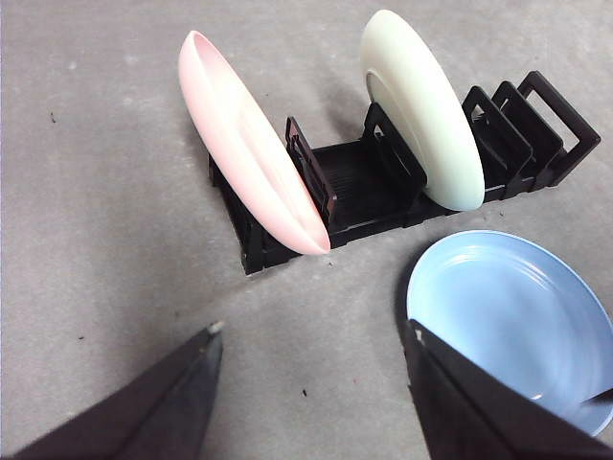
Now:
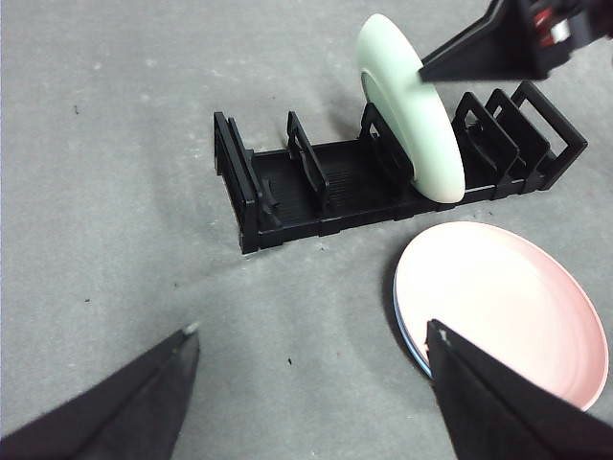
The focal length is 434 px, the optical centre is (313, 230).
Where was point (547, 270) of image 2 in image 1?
[563, 276]
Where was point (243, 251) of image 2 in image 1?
[247, 271]
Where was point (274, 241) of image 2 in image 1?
[279, 259]
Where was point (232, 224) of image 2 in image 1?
[232, 241]
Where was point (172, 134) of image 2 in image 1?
[161, 141]
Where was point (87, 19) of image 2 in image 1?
[57, 12]
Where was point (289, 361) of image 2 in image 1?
[304, 393]
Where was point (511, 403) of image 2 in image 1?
on the gripper
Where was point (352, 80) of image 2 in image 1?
[349, 71]
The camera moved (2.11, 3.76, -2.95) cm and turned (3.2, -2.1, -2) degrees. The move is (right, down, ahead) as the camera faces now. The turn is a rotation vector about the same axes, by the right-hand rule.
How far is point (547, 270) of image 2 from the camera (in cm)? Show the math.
Same point in image 1: (563, 276)
Lens distortion: small
Corrected for the turn = (563, 276) rotated by (-3.2, 2.1, 2) degrees = (585, 311)
Shift in y = 311 - 270 = 41 px
Pixels from centre = 311 - 230 = 81 px
Depth = (focal length × move down - pixels from centre × move ahead) / shift = (434 × 3.76 - 81 × (-2.95)) / 41 = (1631.84 - (-238.95)) / 41 = 1870.79 / 41 = 45.6 cm
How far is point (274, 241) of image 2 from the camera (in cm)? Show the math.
Same point in image 1: (279, 259)
Lens distortion: small
Corrected for the turn = (279, 259) rotated by (-3.2, 2.1, 2) degrees = (293, 282)
Shift in y = 282 - 241 = 41 px
Pixels from centre = 282 - 230 = 52 px
Depth = (focal length × move down - pixels from centre × move ahead) / shift = (434 × 3.76 - 52 × (-2.95)) / 41 = (1631.84 - (-153.4)) / 41 = 1785.24 / 41 = 43.5 cm
